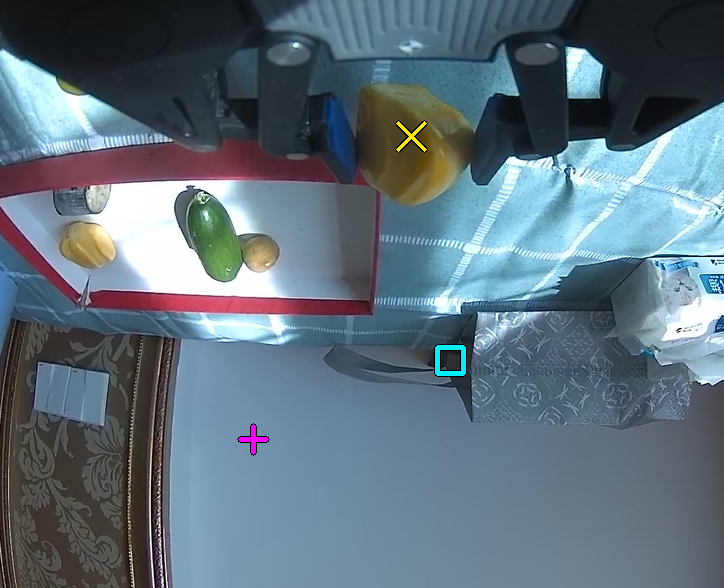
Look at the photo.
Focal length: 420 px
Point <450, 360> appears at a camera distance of 56.9 cm.
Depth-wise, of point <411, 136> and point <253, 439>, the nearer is point <411, 136>.
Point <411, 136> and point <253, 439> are 64.8 cm apart.
